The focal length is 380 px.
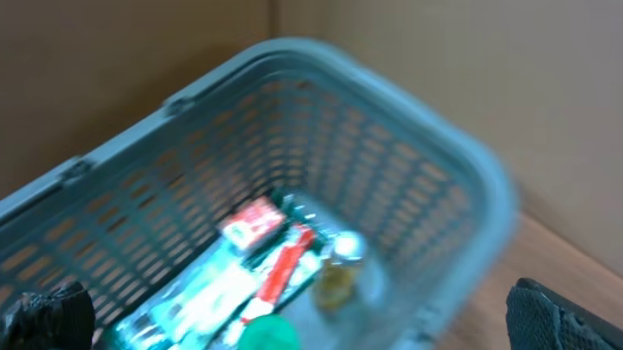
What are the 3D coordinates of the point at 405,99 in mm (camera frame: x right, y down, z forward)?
(93, -75, 378)

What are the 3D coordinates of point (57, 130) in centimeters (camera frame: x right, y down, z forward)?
(-27.9, -4.9, 41.4)

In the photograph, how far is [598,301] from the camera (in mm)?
567

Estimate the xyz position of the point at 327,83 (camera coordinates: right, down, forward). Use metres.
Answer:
(0.017, -0.100, 0.415)

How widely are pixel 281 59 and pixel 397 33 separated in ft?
0.879

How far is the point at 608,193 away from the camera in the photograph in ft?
1.694

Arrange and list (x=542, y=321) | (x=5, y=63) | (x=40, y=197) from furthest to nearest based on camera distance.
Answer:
(x=5, y=63) > (x=40, y=197) > (x=542, y=321)

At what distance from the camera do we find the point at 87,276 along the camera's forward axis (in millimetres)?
375

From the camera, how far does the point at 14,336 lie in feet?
0.219

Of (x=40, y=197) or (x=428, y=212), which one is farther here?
(x=428, y=212)

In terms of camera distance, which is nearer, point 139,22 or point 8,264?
point 8,264

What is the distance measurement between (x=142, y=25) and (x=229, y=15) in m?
0.131

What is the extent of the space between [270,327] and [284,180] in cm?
21.6

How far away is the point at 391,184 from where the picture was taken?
1.473 feet

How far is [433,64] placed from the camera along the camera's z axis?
57.7 centimetres

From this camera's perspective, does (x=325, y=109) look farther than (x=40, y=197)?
Yes

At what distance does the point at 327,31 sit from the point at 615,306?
2.070 ft

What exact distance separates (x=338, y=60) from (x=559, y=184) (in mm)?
398

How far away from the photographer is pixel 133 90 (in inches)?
18.26

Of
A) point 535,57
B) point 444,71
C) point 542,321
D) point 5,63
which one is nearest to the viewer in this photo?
point 542,321

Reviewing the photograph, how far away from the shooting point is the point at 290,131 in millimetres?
484

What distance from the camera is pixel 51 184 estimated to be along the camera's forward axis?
293 mm

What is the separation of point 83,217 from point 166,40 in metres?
0.240
